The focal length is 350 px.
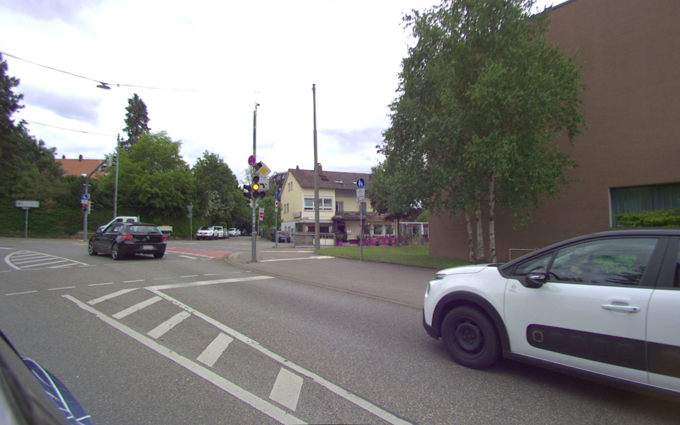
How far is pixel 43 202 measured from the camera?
32.4 m

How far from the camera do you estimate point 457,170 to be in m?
9.98

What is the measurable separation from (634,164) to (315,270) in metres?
11.4

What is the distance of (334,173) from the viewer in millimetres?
52510

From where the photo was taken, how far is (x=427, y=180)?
1293 cm

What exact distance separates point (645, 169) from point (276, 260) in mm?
13526

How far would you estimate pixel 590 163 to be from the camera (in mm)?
13097

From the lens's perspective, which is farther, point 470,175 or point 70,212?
point 70,212

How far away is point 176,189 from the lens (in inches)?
1459

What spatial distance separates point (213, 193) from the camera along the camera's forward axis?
1912 inches

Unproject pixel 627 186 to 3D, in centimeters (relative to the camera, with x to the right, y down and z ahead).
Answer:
(1035, -84, 1250)

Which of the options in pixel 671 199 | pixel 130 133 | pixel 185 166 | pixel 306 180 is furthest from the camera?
pixel 130 133

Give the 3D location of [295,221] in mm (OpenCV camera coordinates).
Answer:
(-5225, 1334, 47110)

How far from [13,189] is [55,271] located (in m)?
28.8

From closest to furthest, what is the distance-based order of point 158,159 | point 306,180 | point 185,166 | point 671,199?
point 671,199
point 158,159
point 185,166
point 306,180

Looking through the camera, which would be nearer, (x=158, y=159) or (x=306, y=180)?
(x=158, y=159)

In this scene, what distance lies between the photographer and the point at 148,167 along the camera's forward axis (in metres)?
37.7

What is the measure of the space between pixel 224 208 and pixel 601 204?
143ft

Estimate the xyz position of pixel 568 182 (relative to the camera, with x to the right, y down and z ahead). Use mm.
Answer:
(7511, -895, 11345)

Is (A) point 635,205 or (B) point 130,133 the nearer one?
(A) point 635,205

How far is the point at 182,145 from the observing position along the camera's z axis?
128 feet

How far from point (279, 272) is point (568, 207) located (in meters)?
11.2

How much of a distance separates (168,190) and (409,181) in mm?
31201
